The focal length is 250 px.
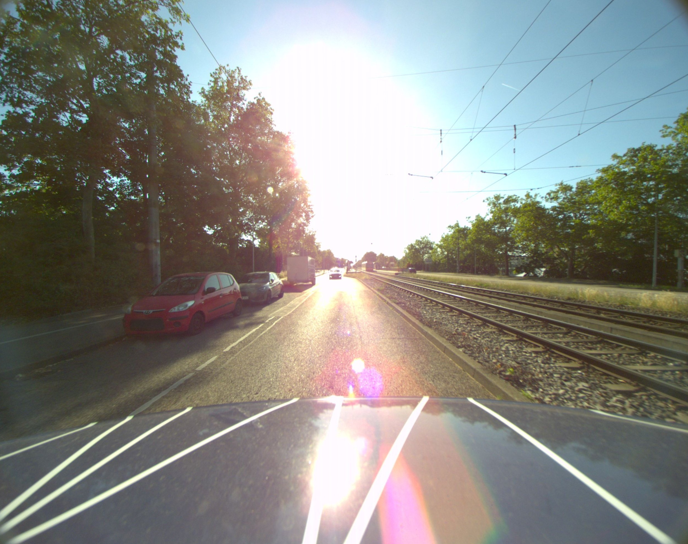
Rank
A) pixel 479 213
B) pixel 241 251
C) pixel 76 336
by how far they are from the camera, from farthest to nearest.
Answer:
pixel 479 213 → pixel 241 251 → pixel 76 336

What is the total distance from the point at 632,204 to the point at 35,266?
3580 cm

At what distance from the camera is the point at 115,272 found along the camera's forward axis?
9892 mm

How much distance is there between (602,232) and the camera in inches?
926

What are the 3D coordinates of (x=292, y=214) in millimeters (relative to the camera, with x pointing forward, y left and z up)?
(37689, 7720, 8601)

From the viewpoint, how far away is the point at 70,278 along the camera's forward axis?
8.31 metres

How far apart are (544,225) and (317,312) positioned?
3645 centimetres

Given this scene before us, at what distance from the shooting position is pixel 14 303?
675 cm

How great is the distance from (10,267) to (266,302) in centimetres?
723

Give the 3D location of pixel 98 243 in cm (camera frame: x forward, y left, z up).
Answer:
(1109, 1098, 125)

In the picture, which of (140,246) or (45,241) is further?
(140,246)

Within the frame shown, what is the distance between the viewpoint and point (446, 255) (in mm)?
73111

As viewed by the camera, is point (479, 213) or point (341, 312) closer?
point (341, 312)

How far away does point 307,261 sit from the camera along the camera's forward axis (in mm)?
22402

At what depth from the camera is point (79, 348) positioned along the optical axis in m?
5.35

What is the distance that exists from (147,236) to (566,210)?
43597 millimetres

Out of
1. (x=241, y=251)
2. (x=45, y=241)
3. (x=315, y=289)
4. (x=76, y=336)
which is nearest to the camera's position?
(x=76, y=336)

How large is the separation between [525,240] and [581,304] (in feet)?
95.9

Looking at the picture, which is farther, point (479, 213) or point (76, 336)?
point (479, 213)

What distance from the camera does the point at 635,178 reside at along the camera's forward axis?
20.9m

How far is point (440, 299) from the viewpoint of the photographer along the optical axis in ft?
40.3

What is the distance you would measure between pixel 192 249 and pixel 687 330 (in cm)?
2436

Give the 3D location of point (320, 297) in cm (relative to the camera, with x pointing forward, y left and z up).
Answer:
(1431, 136, -144)
